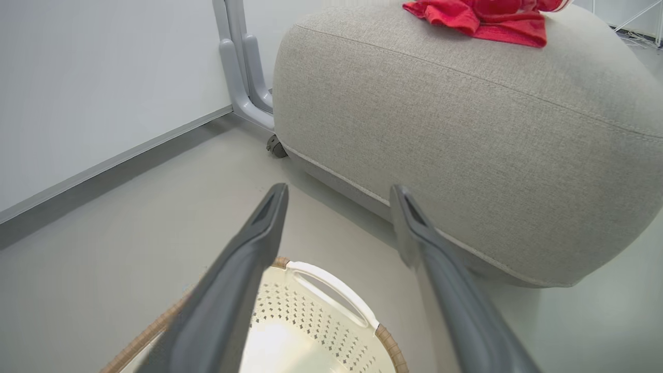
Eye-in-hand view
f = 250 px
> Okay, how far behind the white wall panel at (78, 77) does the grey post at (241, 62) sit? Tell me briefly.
Just about 234 millimeters.
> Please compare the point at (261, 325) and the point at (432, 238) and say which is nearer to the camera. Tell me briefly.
The point at (432, 238), I think.
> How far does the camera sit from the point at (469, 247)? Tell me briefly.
Estimated at 357 millimeters.
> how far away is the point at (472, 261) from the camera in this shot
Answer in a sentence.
It's 377 millimeters away.
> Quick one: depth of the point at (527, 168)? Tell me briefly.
263 millimeters from the camera.
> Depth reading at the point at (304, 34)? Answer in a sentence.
I'd say 377 millimeters.
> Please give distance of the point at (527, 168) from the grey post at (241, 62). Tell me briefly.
Best guess: 634 millimeters.
